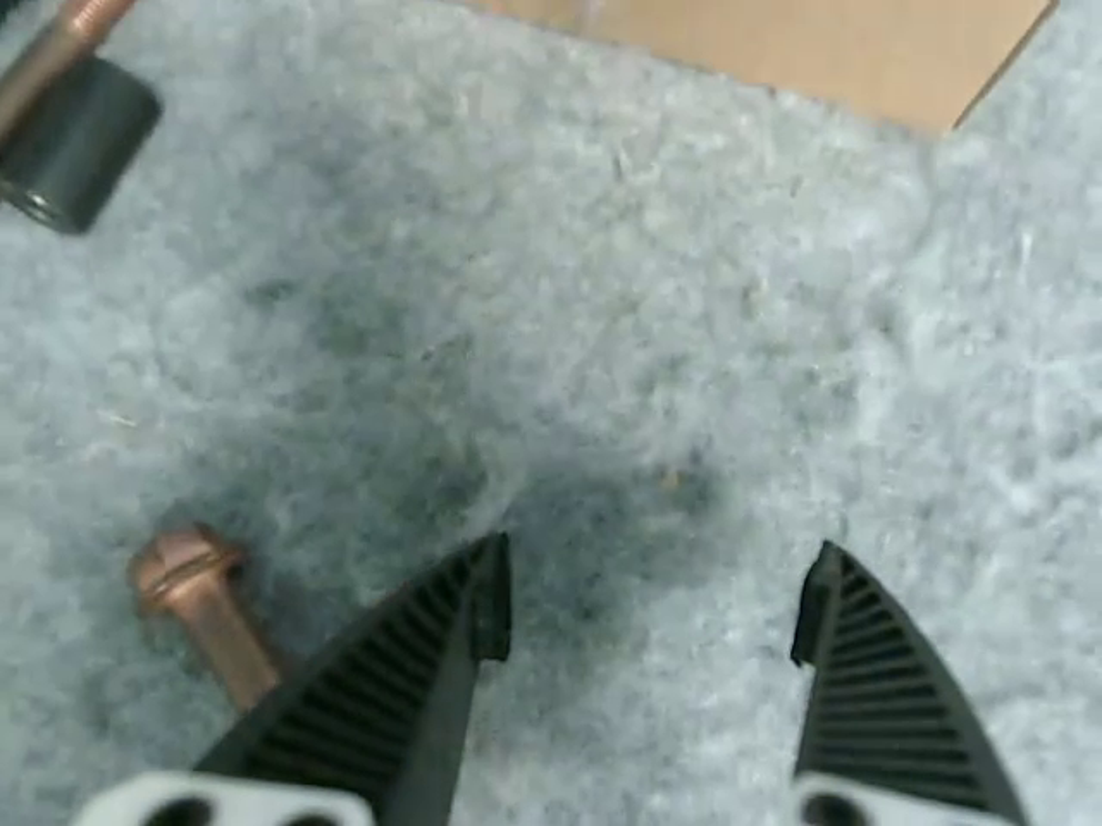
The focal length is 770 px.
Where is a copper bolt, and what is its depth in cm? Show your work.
Position in the image: (178, 575)
Endpoints: (153, 539), (276, 666)
Size in the image = √((276 − 153)² + (666 − 539)²) = 177 px
Actual size ≈ 3.1 cm
Depth = focal length × actual size / size in the image = 770 × 3.1 / 177 = 13.5 cm
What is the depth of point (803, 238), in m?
0.173
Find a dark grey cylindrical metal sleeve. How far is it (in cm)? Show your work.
Position in the image: (66, 155)
Endpoints: (28, 214), (120, 69)
Size in the image = √((120 − 28)² + (214 − 69)²) = 172 px
Actual size ≈ 3.6 cm
Depth = focal length × actual size / size in the image = 770 × 3.6 / 172 = 16.1 cm
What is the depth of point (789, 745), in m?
0.142
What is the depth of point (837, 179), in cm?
17.8
